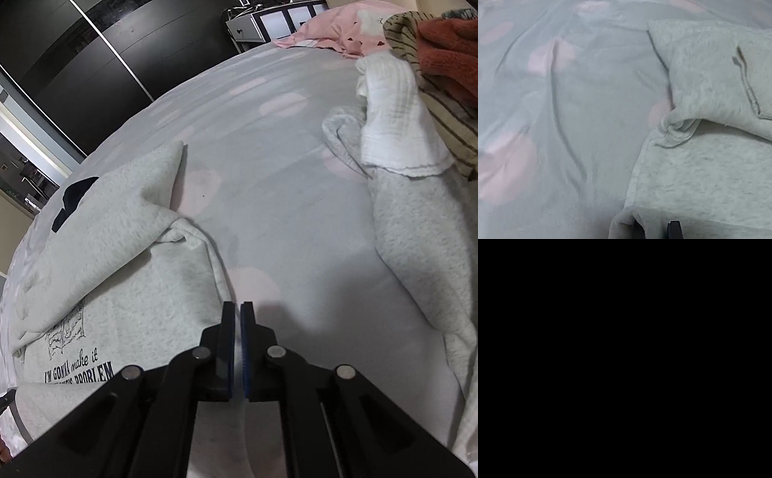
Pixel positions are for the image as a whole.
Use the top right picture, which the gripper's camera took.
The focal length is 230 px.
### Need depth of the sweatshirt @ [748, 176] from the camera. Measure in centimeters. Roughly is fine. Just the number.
16

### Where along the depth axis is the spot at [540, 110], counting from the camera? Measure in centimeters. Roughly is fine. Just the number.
22

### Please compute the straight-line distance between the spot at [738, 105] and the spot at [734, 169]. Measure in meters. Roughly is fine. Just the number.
0.05

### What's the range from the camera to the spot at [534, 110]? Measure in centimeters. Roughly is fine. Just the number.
22

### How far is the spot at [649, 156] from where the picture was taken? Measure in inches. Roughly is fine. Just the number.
7

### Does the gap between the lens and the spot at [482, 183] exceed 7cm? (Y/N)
Y

